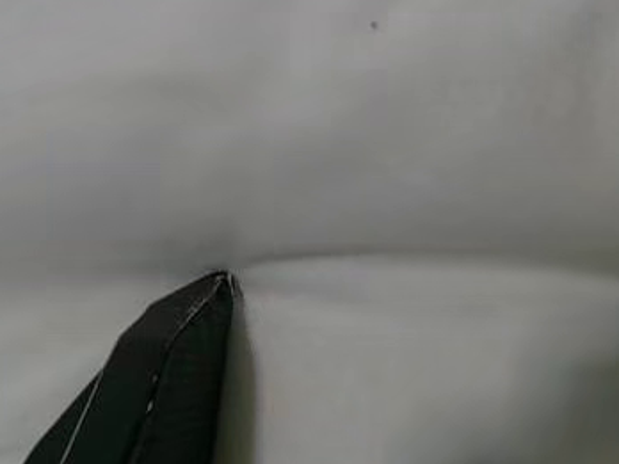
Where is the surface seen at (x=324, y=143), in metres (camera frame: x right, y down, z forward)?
(0.002, -0.012, 0.098)

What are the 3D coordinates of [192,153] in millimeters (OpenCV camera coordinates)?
(-16, -11, 102)

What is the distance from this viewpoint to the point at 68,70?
0.334ft

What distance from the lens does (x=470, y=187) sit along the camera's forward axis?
0.318 feet

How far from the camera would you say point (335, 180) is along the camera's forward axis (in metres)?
0.100

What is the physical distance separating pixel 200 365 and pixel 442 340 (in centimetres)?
3.2

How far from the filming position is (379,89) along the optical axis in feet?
0.317

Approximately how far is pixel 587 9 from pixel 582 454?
0.197ft

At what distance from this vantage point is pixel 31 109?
10.2 centimetres

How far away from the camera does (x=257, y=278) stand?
0.107 metres

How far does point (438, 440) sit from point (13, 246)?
6.5 centimetres

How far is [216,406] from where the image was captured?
9.8cm

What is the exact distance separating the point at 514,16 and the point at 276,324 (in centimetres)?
5.4

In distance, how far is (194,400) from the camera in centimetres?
8.9

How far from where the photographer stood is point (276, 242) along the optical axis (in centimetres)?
10.6

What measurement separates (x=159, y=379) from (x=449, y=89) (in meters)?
0.052

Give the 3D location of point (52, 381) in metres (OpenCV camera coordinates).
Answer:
(-0.036, 0.021, 0.106)

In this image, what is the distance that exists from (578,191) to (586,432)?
0.107ft
